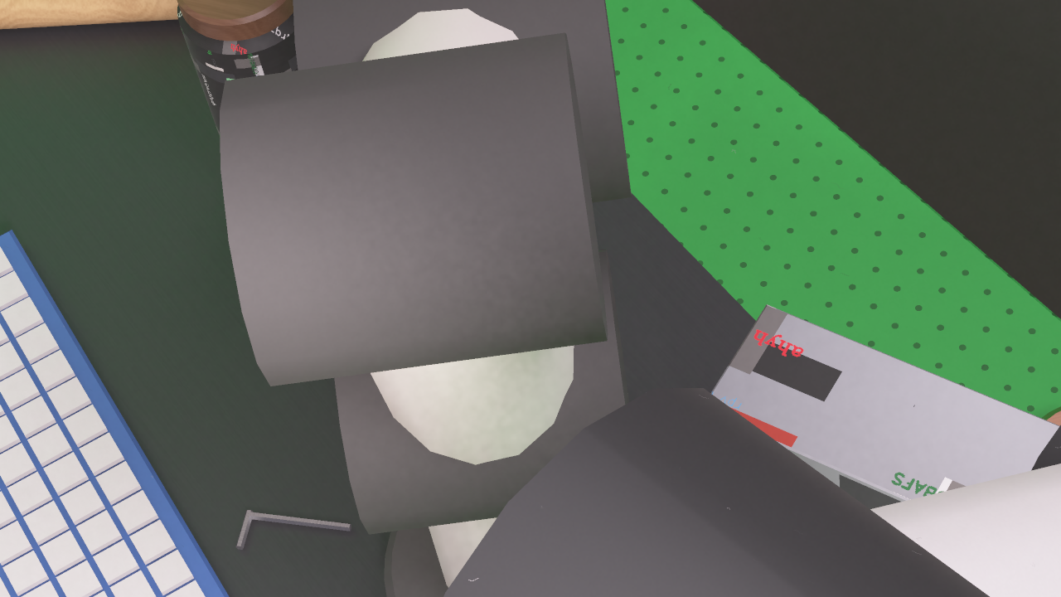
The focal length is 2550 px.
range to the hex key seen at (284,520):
1.191 m
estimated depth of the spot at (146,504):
1.188 m
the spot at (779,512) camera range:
0.481 m
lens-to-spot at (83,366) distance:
1.240 m
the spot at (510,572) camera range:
0.479 m
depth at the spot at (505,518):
0.482 m
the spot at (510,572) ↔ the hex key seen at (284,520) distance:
0.722 m
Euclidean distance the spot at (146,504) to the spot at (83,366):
0.090 m
